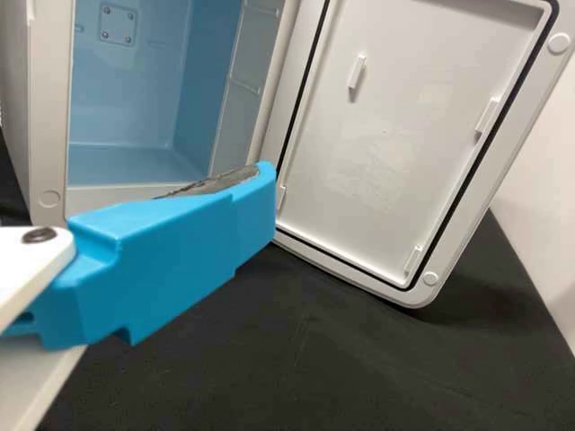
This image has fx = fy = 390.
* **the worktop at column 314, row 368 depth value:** 37.4 cm
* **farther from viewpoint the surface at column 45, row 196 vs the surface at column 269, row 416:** the surface at column 45, row 196
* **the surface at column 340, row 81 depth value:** 44.0 cm
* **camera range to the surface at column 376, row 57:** 41.6 cm
